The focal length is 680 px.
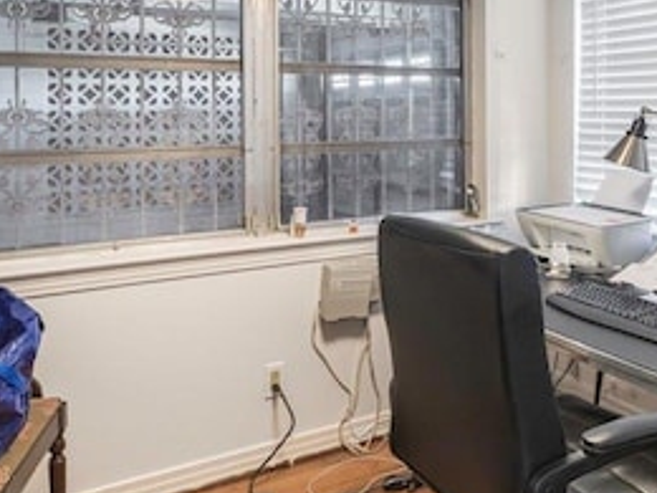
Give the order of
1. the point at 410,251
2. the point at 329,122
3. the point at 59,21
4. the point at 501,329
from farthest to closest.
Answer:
the point at 329,122
the point at 59,21
the point at 410,251
the point at 501,329

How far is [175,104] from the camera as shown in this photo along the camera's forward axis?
260 centimetres

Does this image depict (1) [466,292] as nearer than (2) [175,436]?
Yes

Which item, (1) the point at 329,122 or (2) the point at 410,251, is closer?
(2) the point at 410,251

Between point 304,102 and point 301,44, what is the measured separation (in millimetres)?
238

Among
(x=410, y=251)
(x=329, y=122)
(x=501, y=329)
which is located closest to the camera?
(x=501, y=329)

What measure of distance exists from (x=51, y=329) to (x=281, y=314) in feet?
2.50

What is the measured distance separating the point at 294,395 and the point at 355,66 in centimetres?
134

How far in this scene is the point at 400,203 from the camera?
3.05m

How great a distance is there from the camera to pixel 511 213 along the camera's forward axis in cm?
310

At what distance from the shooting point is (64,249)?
2544 millimetres

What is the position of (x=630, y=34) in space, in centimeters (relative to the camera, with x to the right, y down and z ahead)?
(129, -90, 266)

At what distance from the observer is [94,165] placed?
2.54 m

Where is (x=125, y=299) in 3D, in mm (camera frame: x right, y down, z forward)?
(-654, 153, 2501)

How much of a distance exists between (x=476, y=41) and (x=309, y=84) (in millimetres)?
824

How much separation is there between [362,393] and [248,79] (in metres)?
1.33

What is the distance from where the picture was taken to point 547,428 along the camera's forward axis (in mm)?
1260

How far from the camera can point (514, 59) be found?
3020 millimetres

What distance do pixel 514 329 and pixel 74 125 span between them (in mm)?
1840

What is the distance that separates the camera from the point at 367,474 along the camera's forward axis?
272 centimetres

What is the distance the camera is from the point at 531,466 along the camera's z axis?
1258 mm

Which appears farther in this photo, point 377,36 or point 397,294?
point 377,36

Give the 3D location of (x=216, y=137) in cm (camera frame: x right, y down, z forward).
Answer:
(-41, -43, 268)
